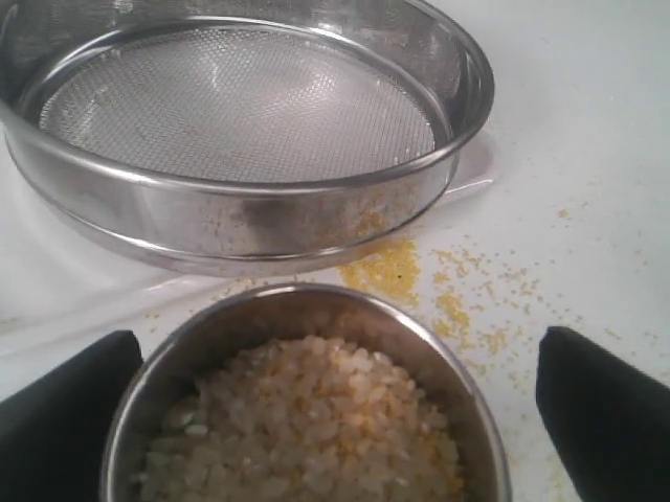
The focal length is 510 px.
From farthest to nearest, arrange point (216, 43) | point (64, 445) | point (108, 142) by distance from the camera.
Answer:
point (216, 43), point (108, 142), point (64, 445)

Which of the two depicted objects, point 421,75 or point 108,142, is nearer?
point 108,142

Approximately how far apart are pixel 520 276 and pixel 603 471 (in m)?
0.136

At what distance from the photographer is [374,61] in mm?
301

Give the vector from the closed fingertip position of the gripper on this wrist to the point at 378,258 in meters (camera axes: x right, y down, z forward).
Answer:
(0.018, -0.019, 0.098)

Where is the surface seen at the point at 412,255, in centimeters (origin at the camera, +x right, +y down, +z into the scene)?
(3.5, 1.2, 22.3)

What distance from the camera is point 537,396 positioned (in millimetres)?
121

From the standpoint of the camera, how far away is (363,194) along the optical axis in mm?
163

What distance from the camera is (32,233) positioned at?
0.203m

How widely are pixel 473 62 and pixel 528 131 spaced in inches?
3.42

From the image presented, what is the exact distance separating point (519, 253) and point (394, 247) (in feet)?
0.193

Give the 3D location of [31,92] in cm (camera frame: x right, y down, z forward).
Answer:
(-13.4, -6.1, 23.2)

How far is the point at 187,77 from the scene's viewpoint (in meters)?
0.274

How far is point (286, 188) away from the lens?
15.1 cm

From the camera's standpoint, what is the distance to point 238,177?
23.2 cm

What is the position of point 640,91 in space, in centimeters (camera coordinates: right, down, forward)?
(21.4, -9.5, 36.4)

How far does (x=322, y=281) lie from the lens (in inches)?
8.02

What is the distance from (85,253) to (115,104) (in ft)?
0.295

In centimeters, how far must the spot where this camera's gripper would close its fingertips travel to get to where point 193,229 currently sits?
7.0

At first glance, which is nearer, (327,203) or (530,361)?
(327,203)

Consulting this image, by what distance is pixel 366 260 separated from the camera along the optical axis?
216mm

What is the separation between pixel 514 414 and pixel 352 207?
0.091 metres

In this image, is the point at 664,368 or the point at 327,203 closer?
the point at 327,203

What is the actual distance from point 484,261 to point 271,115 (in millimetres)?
129

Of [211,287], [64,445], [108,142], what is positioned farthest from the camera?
[108,142]

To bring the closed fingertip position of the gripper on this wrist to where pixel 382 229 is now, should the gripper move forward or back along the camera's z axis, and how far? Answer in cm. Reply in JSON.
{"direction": "forward", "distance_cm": 6.7}

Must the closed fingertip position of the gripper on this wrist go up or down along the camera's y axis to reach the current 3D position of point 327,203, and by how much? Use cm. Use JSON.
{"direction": "up", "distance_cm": 3.9}
